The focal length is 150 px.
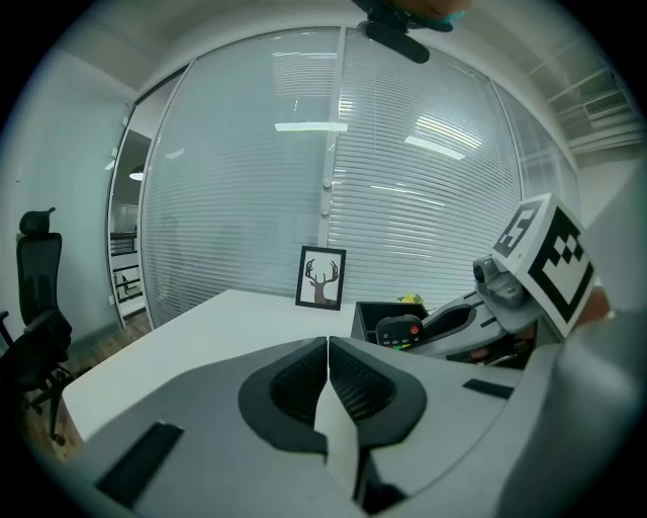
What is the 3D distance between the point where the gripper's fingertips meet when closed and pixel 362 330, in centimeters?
11.0

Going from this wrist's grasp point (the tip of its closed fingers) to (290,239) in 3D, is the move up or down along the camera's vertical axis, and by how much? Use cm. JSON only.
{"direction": "up", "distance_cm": 13.0}

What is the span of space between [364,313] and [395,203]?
44.4 centimetres

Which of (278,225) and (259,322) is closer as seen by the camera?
(259,322)

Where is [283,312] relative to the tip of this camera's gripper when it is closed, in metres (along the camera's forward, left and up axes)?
(0.345, 0.139, -0.109)

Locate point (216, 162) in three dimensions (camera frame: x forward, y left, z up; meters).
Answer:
(0.508, 0.468, 0.424)

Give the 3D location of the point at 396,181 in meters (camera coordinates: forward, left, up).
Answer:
(0.500, -0.265, 0.293)

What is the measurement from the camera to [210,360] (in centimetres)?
22.1

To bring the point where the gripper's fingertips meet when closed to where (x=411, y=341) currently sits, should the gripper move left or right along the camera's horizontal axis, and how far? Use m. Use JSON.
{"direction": "right", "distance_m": 0.079}

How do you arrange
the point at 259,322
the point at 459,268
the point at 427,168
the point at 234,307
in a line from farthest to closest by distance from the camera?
the point at 459,268 → the point at 427,168 → the point at 234,307 → the point at 259,322

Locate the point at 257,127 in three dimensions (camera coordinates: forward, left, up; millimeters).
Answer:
(480, 281, 547)

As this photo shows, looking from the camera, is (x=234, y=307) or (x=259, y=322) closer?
(x=259, y=322)

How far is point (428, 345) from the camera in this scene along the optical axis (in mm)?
111

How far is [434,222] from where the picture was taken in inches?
20.32

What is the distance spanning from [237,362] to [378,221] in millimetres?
554

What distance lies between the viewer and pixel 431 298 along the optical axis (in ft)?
1.831

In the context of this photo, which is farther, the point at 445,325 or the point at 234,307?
the point at 234,307

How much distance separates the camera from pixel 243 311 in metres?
0.426

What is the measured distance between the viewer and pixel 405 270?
546mm

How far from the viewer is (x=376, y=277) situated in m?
0.553

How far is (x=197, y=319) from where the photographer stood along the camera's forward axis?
33.3cm

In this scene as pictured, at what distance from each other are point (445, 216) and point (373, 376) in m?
0.684

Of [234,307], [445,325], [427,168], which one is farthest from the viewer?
[427,168]

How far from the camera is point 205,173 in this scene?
51.7 centimetres

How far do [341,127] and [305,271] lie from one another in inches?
22.07

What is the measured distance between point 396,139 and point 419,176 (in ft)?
0.569

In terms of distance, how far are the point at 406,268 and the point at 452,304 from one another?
451 mm
